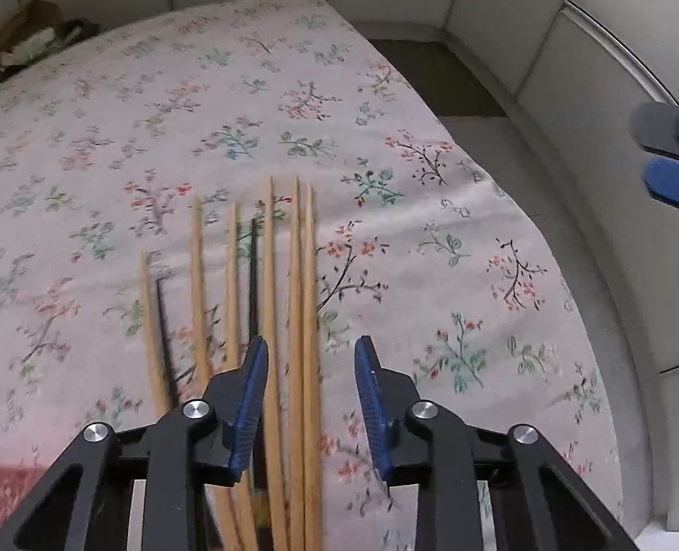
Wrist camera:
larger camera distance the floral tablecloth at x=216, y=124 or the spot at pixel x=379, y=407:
The floral tablecloth at x=216, y=124
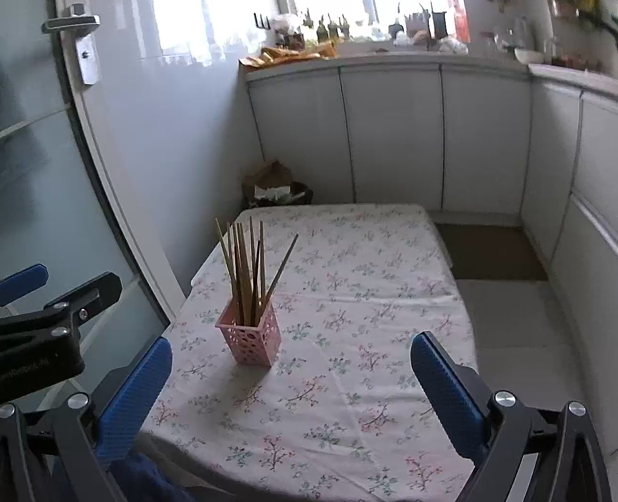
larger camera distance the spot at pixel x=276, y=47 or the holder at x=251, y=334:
The spot at pixel x=276, y=47
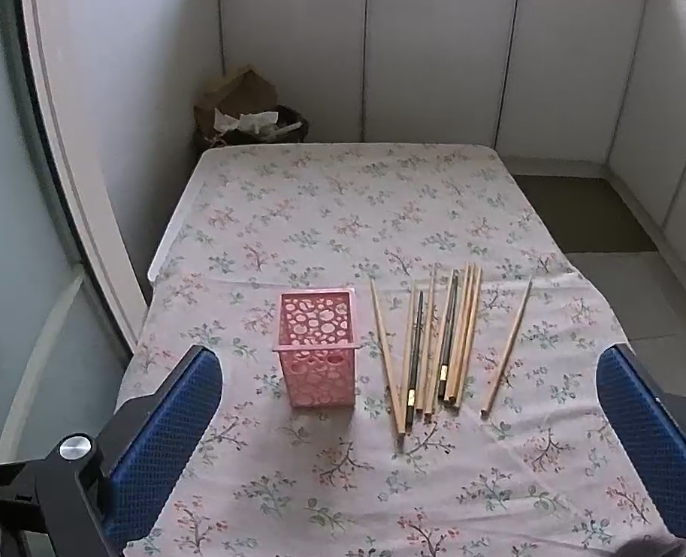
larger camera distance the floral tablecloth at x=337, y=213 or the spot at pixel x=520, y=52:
The spot at pixel x=520, y=52
